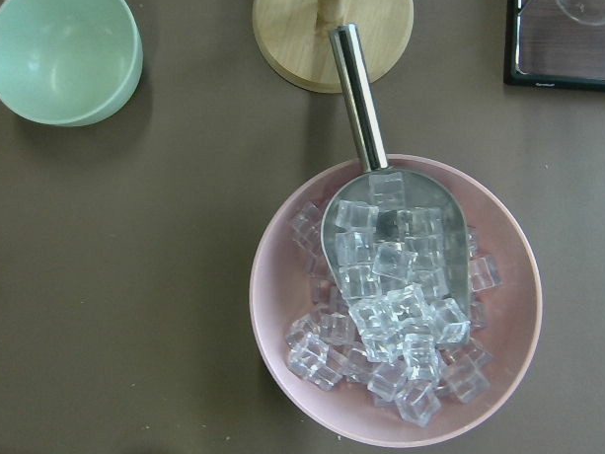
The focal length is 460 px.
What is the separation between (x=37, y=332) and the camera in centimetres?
42.1

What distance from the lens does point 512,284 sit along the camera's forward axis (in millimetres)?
335

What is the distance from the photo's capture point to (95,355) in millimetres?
417

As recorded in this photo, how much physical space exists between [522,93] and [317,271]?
0.251m

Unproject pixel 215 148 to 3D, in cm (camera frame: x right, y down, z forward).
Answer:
(-8.2, -7.4, 42.8)

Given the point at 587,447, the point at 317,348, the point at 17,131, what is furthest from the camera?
the point at 17,131

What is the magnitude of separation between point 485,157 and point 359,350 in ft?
0.693

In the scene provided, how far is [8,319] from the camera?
0.424 m

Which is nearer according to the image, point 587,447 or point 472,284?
point 472,284

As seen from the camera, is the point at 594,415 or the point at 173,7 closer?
the point at 594,415

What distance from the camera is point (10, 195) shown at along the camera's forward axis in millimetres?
435

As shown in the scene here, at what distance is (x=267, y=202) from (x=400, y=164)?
14.4 centimetres

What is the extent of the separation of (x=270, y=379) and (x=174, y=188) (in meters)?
0.196

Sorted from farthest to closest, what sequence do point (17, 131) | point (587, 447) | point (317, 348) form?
point (17, 131), point (587, 447), point (317, 348)

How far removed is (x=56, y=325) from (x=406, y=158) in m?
0.345

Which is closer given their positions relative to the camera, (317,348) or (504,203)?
(317,348)

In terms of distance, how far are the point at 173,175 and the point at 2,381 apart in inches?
9.67

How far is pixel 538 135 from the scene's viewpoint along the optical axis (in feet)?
1.358

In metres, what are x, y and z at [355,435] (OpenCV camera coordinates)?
(0.036, 0.141, 0.310)

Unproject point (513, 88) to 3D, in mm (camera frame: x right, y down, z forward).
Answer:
(195, -128, 419)

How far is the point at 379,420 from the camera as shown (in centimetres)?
33.2

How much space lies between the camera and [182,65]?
17.21 inches

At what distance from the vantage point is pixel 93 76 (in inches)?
17.08
